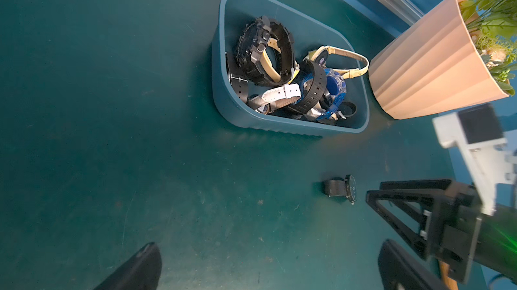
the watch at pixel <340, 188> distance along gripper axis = 17.4 cm
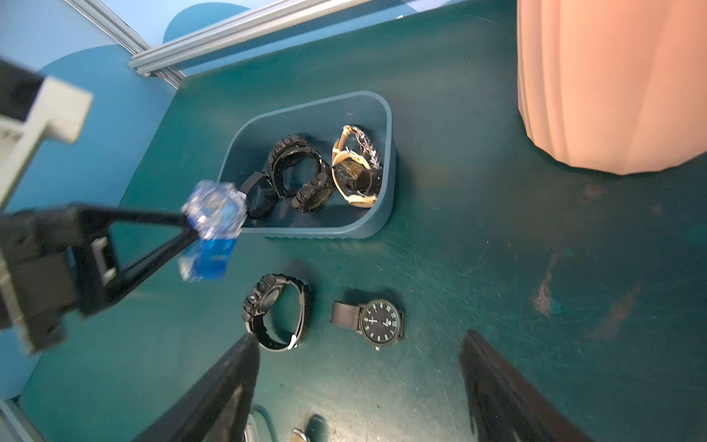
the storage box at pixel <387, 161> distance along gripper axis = 18.0 cm
